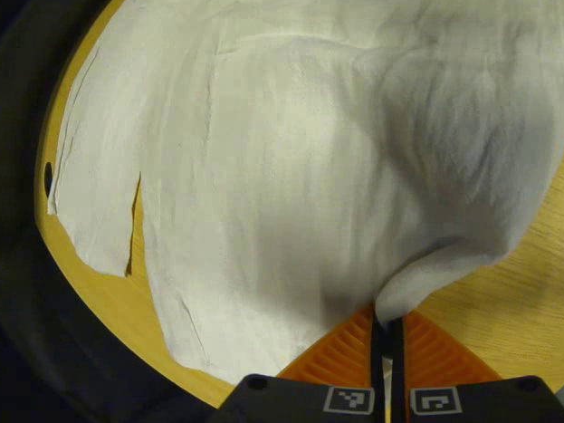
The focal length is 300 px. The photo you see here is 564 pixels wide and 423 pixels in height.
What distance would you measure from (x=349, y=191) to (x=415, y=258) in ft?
0.148

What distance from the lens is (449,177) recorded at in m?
0.102

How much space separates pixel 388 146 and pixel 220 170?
9.2 cm

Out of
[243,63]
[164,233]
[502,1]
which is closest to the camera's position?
[502,1]

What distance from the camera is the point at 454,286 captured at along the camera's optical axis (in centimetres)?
11.3

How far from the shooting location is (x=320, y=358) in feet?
0.319

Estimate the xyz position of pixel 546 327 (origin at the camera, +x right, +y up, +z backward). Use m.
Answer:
(0.127, -0.076, -0.092)

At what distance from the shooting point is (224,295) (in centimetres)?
18.0

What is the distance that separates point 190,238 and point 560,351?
0.238 meters

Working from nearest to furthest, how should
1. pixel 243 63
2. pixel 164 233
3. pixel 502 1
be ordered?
pixel 502 1 → pixel 243 63 → pixel 164 233

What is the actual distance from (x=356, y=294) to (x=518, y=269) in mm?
80

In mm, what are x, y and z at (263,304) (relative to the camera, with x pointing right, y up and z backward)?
(-14, -61, -165)

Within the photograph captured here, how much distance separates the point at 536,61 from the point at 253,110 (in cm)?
13.9

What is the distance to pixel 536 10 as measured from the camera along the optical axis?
0.062 metres

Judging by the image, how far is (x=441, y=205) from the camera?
0.351 feet

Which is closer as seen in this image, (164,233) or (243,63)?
(243,63)

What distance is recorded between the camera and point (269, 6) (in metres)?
0.128

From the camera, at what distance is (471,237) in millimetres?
102

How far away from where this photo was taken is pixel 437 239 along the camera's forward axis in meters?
0.111

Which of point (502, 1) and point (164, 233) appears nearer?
point (502, 1)

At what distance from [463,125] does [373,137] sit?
39 mm

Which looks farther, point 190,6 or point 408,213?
point 190,6

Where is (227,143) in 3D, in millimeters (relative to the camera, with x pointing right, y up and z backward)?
(-32, 40, -154)
